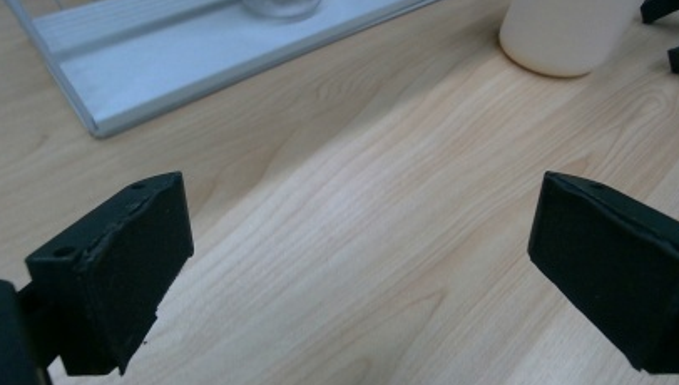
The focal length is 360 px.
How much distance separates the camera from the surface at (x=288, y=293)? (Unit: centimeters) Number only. 17.1
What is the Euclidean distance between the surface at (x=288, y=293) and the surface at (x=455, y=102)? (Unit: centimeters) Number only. 18.3
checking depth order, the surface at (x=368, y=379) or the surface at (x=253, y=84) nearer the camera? surface at (x=368, y=379)
